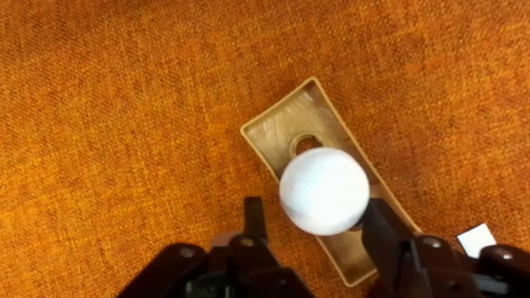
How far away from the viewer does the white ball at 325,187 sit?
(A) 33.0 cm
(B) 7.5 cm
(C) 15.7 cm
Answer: C
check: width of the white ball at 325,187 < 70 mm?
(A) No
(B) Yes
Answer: B
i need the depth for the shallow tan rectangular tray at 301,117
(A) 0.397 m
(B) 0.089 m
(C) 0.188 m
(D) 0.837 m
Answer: C
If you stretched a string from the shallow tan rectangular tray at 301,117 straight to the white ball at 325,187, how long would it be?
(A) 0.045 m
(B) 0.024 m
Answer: A
